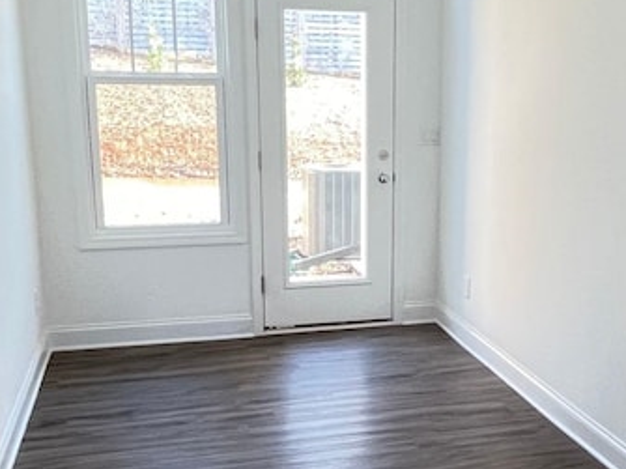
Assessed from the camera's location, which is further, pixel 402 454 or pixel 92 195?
pixel 92 195

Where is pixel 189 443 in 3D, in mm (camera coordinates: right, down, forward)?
(-505, 865, 3588)

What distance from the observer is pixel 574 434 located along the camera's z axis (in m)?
3.52

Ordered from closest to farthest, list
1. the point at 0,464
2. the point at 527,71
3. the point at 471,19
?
the point at 0,464 < the point at 527,71 < the point at 471,19

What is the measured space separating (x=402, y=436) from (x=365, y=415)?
0.92 ft

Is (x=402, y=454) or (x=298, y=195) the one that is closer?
(x=402, y=454)

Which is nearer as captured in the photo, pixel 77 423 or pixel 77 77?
pixel 77 423

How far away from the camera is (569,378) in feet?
11.8

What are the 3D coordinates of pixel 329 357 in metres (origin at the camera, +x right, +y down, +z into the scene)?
(0.09, 0.67, 4.66)

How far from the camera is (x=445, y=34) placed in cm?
498

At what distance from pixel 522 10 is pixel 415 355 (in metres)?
1.88

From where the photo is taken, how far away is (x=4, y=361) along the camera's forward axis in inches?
139

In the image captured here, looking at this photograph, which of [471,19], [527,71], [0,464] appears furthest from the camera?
[471,19]

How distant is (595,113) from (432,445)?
150cm

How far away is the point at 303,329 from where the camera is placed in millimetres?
5160

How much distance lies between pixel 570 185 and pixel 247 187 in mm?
2033

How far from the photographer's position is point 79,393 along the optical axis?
4215 millimetres

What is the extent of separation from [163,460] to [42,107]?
2149mm

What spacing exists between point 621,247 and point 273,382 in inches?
75.0

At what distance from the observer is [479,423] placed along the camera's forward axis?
3.72 meters

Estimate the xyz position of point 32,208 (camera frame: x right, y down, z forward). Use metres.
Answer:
(-1.42, -0.12, 4.64)

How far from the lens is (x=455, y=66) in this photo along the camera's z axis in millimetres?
4870

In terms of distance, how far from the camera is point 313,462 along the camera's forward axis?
3.36 meters
